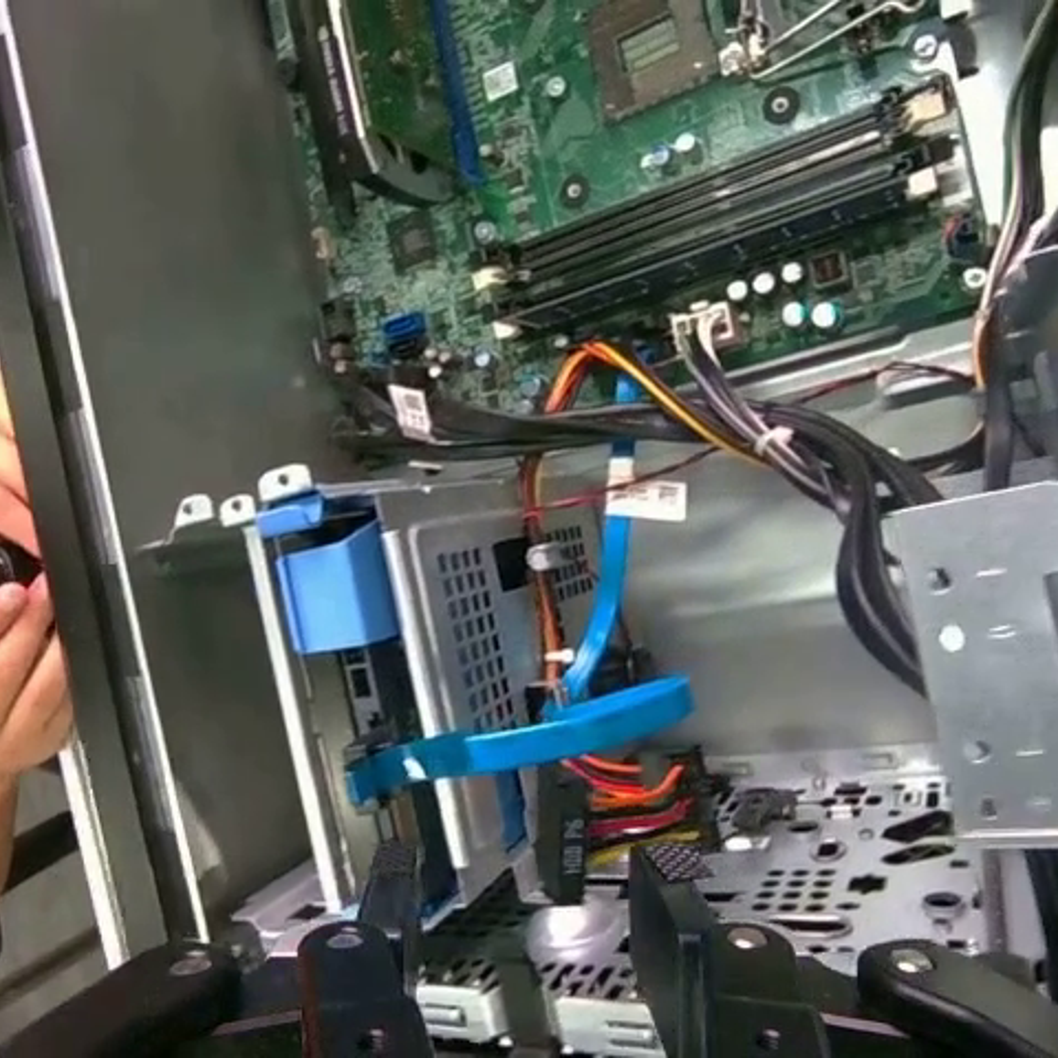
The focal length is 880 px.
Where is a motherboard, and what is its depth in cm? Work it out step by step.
Position in the image: (545, 175)
Endpoints: (311, 204), (975, 204)
Apparent size = 975 − 311 = 664 px
Actual size ≈ 25.8 cm
Distance = focal length × actual size / apparent size = 880 × 25.8 / 664 = 34.2 cm
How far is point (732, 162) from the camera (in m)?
0.291
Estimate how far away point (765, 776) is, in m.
0.324
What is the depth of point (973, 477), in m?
0.234
